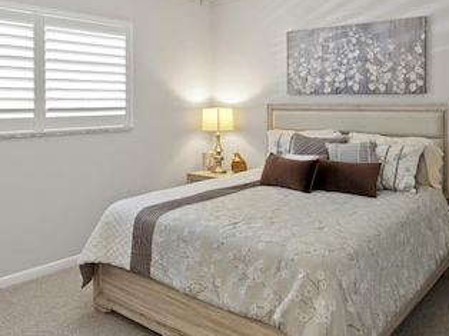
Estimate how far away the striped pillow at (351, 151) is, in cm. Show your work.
Endpoints: (328, 153), (376, 151)
Physical size ≈ 35.3 cm
Apparent size = sqrt((376 - 328)^2 + (153 - 151)^2) = 48 px
Focal length ≈ 460 px
Depth = focal length * physical size / apparent size = 460 * 35.3 / 48 = 338.3 cm
